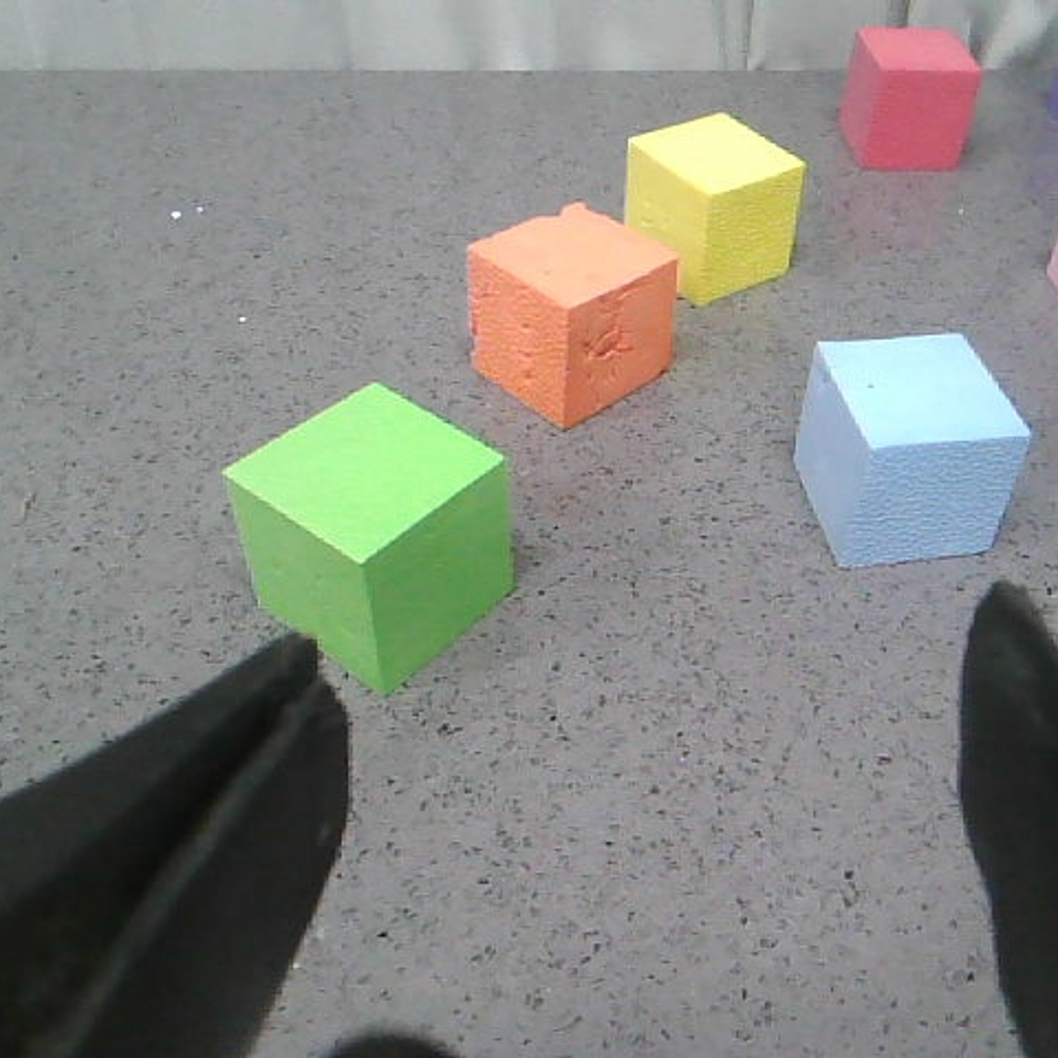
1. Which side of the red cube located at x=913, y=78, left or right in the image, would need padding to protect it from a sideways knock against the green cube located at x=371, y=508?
left
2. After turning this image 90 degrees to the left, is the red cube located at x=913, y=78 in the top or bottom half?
top
